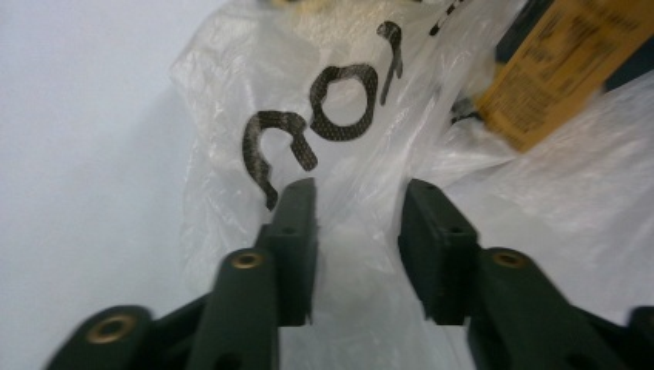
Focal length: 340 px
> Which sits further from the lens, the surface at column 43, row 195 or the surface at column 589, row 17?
the surface at column 43, row 195
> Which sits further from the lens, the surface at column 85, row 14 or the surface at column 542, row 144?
the surface at column 85, row 14
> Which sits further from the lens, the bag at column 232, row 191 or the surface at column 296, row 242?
the bag at column 232, row 191
